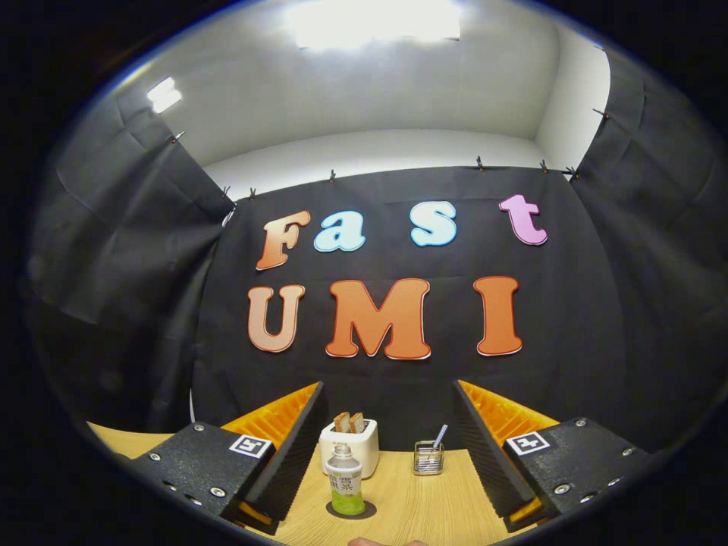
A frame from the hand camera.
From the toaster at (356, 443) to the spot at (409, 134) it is two hundred sixty-six centimetres.
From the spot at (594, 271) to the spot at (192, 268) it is one hundred eighty-six centimetres.
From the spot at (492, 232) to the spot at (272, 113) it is two hundred fifty-two centimetres.
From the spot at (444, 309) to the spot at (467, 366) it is twenty-two centimetres.
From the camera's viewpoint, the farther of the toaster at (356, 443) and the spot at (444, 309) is the spot at (444, 309).
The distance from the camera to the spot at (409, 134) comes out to two hundred nine centimetres.
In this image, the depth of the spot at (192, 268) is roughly one hundred fourteen centimetres.
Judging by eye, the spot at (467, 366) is sixty-four centimetres from the camera.
